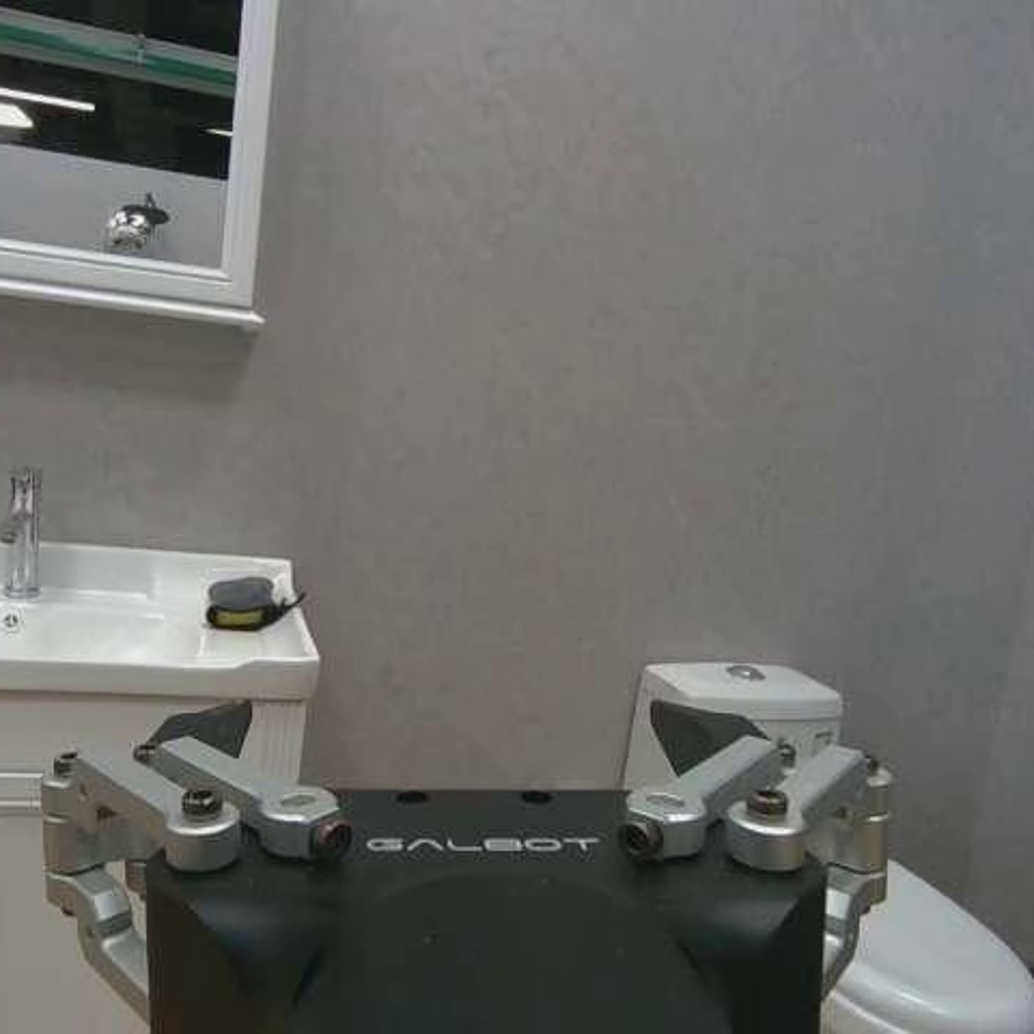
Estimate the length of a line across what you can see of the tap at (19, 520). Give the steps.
Actual size ≈ 19.4 cm
Edges: (19, 468), (19, 597)
Apparent size = 597 - 468 = 129 px
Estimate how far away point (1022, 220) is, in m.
1.619
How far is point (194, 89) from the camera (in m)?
1.180
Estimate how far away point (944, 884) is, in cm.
176.8
